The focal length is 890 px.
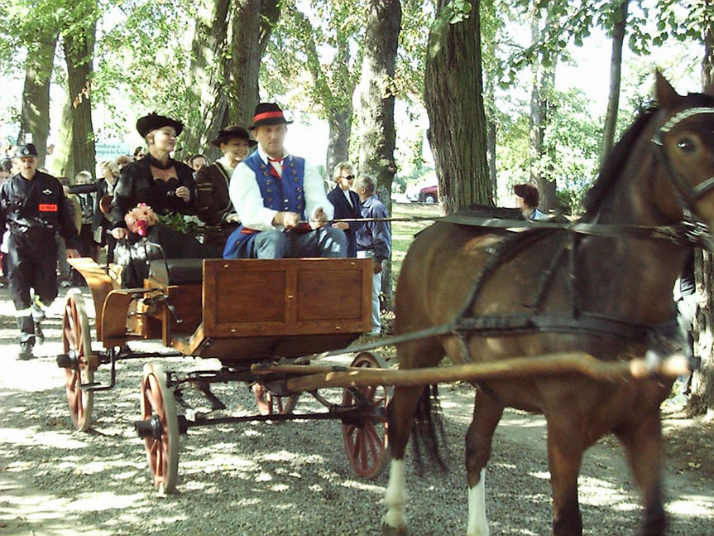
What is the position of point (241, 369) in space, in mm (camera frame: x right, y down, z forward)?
(-808, 709, 6254)

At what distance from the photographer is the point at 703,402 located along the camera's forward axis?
7.18 meters

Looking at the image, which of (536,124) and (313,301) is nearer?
(313,301)

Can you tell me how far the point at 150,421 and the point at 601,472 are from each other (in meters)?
3.22

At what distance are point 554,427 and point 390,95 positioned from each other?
9241mm

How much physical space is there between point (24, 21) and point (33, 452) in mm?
14851

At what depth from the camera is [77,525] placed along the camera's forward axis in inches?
204

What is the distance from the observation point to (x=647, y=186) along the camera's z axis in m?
3.77

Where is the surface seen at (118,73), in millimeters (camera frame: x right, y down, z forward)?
(-4597, -3751, 17172)

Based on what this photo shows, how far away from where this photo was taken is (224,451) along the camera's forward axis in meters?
6.82

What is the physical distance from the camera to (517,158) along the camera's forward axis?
103 feet

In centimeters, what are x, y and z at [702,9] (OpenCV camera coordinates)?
(276, -206, 710)

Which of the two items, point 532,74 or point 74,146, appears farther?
point 532,74

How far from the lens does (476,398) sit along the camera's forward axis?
521 cm

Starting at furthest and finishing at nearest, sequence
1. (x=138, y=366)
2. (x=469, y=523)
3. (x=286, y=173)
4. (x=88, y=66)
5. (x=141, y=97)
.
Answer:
(x=88, y=66) → (x=141, y=97) → (x=138, y=366) → (x=286, y=173) → (x=469, y=523)

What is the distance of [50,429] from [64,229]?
12.8ft

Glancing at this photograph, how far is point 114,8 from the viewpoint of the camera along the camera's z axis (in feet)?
64.0

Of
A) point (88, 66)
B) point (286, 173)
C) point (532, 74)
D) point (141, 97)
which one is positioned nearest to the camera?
point (286, 173)

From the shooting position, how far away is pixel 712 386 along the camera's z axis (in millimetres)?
7023

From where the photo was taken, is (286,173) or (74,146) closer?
(286,173)

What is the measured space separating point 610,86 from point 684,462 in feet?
10.3

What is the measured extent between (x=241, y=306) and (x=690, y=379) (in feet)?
13.6

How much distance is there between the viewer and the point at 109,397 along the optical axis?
8586 millimetres
